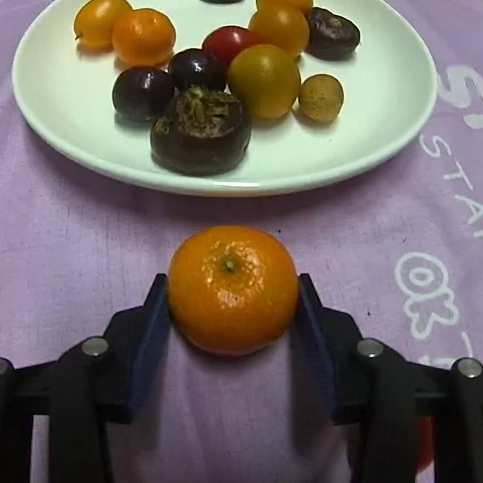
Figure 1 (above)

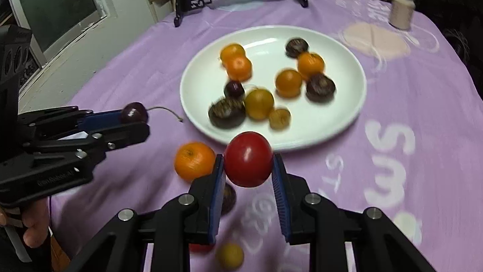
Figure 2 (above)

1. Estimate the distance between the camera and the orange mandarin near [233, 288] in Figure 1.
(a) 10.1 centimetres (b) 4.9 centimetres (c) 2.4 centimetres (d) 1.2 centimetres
(a) 10.1 centimetres
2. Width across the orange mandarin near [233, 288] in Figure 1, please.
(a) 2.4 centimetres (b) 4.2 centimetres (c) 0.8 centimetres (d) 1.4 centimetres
(b) 4.2 centimetres
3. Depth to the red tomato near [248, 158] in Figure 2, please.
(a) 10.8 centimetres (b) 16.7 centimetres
(a) 10.8 centimetres
